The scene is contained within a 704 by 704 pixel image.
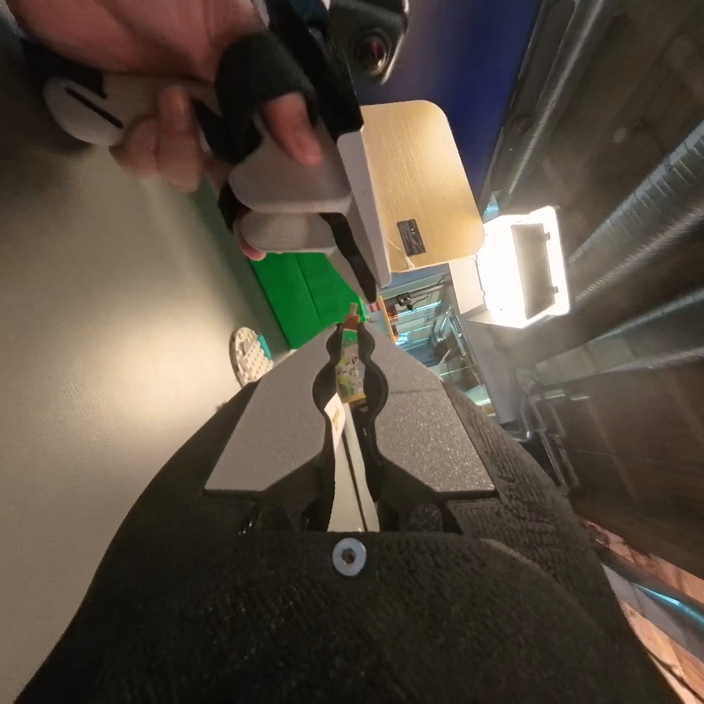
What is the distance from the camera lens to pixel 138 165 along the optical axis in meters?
0.137

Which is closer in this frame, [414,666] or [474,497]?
[414,666]

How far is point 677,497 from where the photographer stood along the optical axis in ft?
9.387

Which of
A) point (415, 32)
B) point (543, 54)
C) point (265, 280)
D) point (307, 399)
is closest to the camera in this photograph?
point (307, 399)

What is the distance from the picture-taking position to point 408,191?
0.572 metres

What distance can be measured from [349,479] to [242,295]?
35.4cm

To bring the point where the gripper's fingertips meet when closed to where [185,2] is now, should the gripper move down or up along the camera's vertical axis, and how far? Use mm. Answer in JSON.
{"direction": "up", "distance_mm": 113}

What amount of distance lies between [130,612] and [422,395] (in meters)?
0.076

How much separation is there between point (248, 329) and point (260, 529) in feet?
0.717

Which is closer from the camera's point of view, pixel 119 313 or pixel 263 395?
pixel 263 395

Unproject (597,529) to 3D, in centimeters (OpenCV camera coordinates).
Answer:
(322.7, 232.7, 387.7)

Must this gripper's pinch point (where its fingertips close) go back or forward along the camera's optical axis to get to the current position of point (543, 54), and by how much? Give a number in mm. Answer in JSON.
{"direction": "forward", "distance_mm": 1119}

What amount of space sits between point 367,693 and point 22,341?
13.0 cm

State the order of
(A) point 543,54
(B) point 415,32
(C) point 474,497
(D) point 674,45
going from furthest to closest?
(D) point 674,45, (A) point 543,54, (B) point 415,32, (C) point 474,497

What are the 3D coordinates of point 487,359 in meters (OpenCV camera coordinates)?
(2.256, 0.126, 4.932)

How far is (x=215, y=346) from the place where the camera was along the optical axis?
8.06 inches

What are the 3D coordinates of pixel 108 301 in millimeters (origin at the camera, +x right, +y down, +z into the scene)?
(-107, -22, 130)

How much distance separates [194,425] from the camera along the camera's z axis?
16.1 centimetres

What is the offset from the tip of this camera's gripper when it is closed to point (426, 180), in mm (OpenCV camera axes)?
(147, -324, 429)

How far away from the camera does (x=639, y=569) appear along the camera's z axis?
10.249 feet

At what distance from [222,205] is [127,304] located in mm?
69

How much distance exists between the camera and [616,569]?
10.577 feet

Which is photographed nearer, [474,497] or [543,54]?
[474,497]

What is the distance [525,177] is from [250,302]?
399.3 cm

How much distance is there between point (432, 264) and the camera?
0.560 m

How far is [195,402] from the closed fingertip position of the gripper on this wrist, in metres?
0.098

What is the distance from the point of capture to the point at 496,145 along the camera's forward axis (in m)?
1.742
